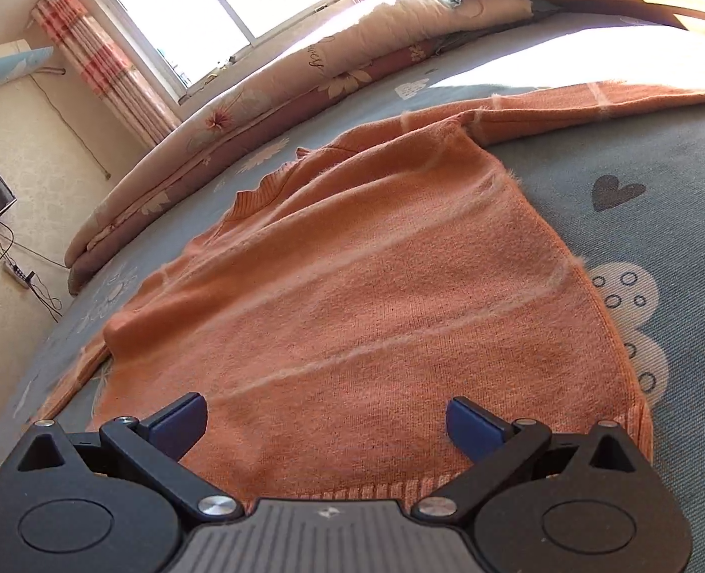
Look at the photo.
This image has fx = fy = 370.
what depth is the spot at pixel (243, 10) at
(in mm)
1999
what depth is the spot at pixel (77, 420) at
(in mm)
370
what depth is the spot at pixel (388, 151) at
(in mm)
336
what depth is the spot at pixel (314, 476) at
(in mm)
162
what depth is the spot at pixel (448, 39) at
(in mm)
793
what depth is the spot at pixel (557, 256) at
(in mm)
170
